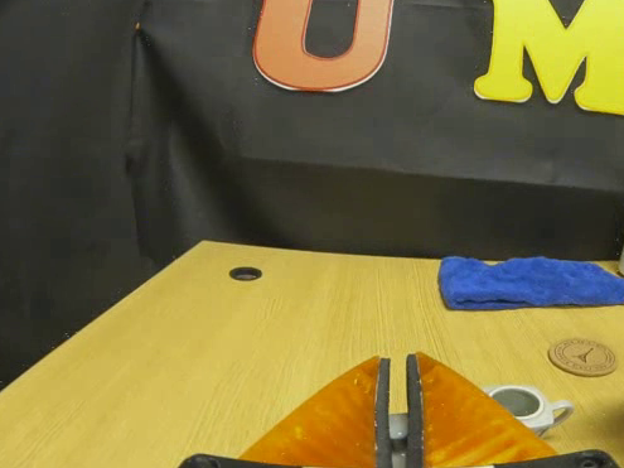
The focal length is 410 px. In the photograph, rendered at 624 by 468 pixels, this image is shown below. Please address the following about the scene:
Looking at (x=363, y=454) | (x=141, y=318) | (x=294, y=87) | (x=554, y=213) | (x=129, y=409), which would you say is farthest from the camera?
(x=294, y=87)

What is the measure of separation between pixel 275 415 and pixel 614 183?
2.351 feet

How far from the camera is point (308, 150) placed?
0.740 m

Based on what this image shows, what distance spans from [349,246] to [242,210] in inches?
9.05

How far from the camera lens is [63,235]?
0.684 m

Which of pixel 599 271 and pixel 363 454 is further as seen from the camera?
pixel 599 271

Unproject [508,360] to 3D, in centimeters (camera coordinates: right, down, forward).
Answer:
(21.1, 16.7, 39.3)

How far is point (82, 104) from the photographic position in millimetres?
662

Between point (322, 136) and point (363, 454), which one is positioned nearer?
point (363, 454)

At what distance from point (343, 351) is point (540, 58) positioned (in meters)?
0.656

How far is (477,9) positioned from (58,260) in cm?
97.0

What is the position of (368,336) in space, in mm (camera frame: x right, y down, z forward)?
(64, 140, 467)

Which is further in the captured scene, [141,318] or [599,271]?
[599,271]

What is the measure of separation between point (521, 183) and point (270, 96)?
51.0cm

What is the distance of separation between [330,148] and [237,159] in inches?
7.38

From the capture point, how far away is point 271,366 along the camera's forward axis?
398 mm

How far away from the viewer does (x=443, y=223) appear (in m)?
0.713

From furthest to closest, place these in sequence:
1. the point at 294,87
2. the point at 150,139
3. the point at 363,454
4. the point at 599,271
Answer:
the point at 150,139 → the point at 294,87 → the point at 599,271 → the point at 363,454

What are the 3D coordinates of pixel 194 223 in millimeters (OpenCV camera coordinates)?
(-250, -20, 831)

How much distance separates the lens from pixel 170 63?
73.7 centimetres

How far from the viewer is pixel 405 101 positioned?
68.0cm

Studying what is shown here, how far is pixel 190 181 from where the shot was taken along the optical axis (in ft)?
2.656

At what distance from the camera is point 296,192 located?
2.510 feet
